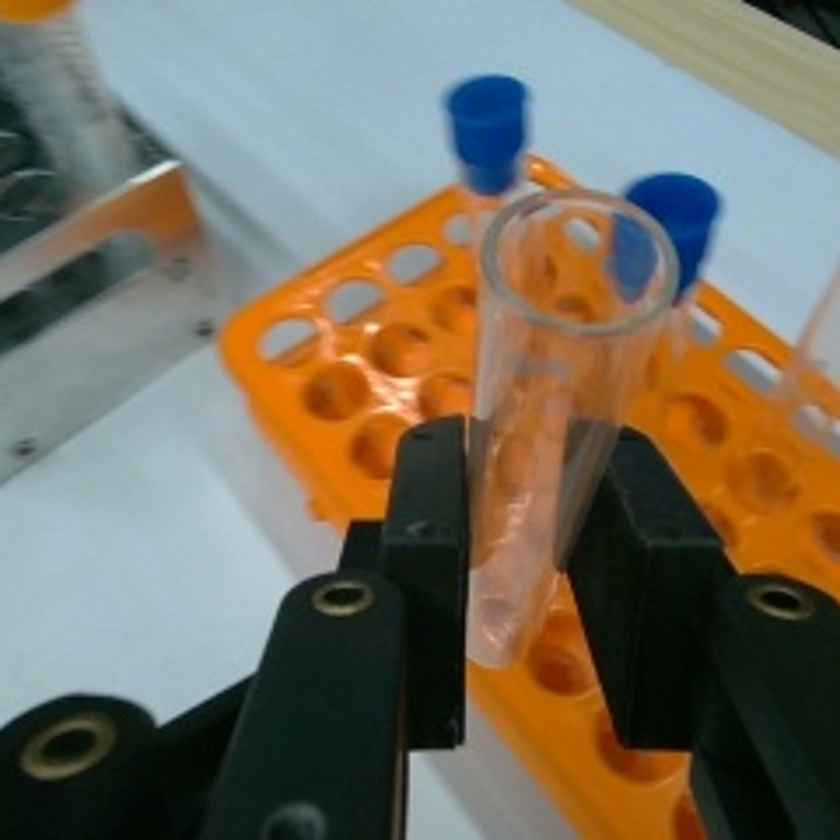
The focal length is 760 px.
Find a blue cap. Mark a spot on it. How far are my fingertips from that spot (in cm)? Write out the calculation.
Where the fingertips would meet: at (500, 464), depth ≈ 11.2 cm
Blue cap: at (488, 96), depth ≈ 14.6 cm
Forward = object depth - fingertip depth = 14.6 - 11.2 = 3.4 cm
Right of the fingertips ≈ 0.0 cm
Down from the fingertips ≈ -6.9 cm
Straight-line distance = √(forward² + right² + down²) = √(3.4² + 0.0² + (-6.9)²) = 7.7 cm
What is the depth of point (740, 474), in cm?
19.1
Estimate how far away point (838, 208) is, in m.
0.300
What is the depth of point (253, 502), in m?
0.242
